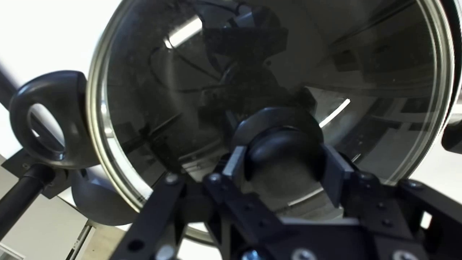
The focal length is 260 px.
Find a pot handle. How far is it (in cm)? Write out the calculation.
Pixel: (55, 90)
Endpoints: (44, 74), (58, 167)
Span in the image = √((58 − 44)² + (167 − 74)²) = 94 px
Physical span ≈ 7.5 cm
Depth = focal length × physical span ÷ span in the image = 260 × 7.5 ÷ 94 = 20.7 cm
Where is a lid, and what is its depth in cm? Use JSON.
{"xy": [363, 66], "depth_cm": 19.8}
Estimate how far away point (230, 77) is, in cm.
19.6
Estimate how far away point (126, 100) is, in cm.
19.3
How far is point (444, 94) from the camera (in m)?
0.187
